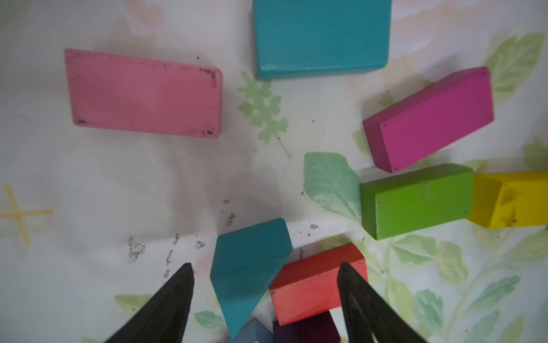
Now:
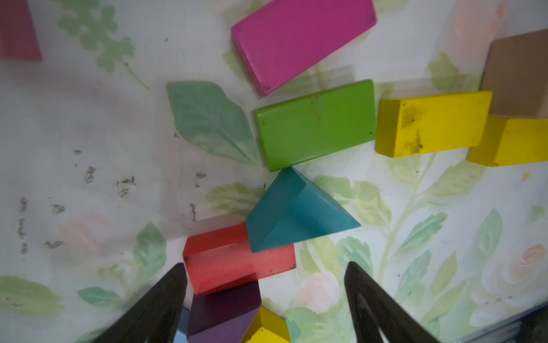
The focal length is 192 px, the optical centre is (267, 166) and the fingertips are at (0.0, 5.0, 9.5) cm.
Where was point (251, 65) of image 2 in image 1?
[387, 150]
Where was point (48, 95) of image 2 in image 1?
[217, 158]
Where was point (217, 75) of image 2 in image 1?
[345, 148]
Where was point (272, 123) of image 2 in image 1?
[386, 202]
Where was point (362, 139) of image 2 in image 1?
[459, 216]
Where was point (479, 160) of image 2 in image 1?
out of view
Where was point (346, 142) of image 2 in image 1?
[443, 219]
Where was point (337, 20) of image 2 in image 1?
[460, 118]
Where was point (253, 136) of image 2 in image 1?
[362, 198]
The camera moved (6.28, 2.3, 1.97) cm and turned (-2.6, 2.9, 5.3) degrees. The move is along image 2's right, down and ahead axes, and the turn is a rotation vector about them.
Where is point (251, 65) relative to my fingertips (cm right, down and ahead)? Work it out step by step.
Same point in image 1: (387, 150)
Lens distortion: small
With the camera's turn undone = (387, 150) rotated by (2.6, -2.9, -5.3) degrees = (372, 131)
Disparity in x = 372 − 251 = 121 px
Pixels from centre = 372 − 267 = 105 px
Depth = (focal length × move right − pixels from centre × move ahead) / disparity = (192 × 6.28 − 105 × 1.97) / 121 = (1205.76 − 206.85) / 121 = 998.91 / 121 = 8.3 cm
Right of the camera ≈ -0.7 cm
Down from the camera ≈ -4.1 cm
From the fingertips = (right, down, depth) − fingertips = (-0.7, -4.1, 8.3) − (0.0, 5.0, 9.5) = (-0.7, -9.1, -1.2) cm
If I closed now, would that point be between the fingertips? no
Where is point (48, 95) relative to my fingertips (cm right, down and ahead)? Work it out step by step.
Same point in image 1: (217, 158)
Lens distortion: small
With the camera's turn undone = (217, 158) rotated by (2.6, -2.9, -5.3) degrees = (205, 154)
Disparity in x = 205 − 48 = 157 px
Pixels from centre = 205 − 267 = -62 px
Depth = (focal length × move right − pixels from centre × move ahead) / disparity = (192 × 6.28 − (-62) × 1.97) / 157 = (1205.76 − (-122.14)) / 157 = 1327.9 / 157 = 8.5 cm
Right of the camera ≈ -9.7 cm
Down from the camera ≈ -2.9 cm
From the fingertips = (right, down, depth) − fingertips = (-9.7, -2.9, 8.5) − (0.0, 5.0, 9.5) = (-9.7, -7.9, -1.0) cm
If I closed now, would that point be between the fingertips? no
